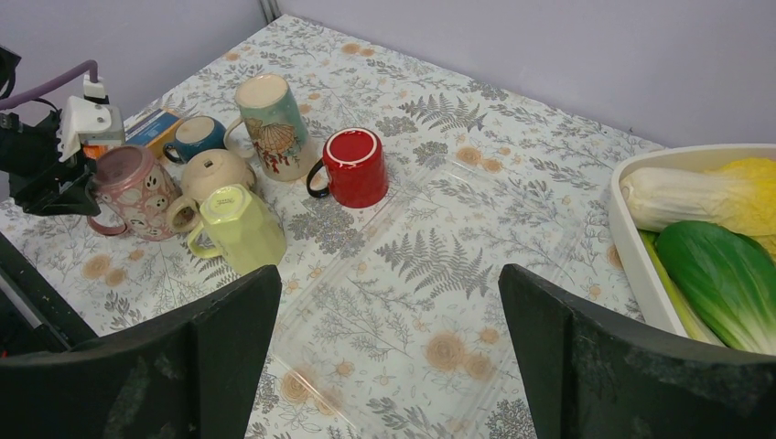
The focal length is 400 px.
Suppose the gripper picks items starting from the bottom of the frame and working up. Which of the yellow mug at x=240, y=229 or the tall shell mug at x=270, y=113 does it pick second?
the tall shell mug
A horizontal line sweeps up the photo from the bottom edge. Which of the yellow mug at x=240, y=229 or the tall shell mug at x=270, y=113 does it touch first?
the yellow mug
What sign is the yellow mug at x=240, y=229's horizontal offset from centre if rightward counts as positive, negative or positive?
negative
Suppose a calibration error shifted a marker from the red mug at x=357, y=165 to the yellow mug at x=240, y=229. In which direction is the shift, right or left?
left
